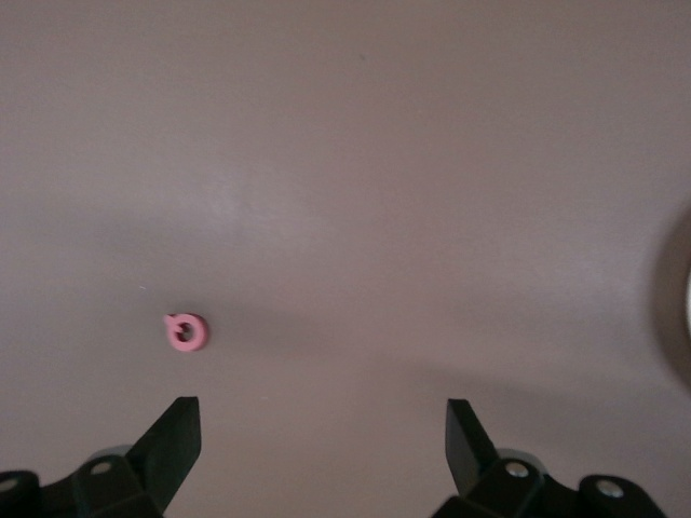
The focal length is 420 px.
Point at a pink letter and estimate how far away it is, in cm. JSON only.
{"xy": [187, 335], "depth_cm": 36.9}
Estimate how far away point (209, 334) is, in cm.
36.6
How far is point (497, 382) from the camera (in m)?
0.334
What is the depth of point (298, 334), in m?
0.355
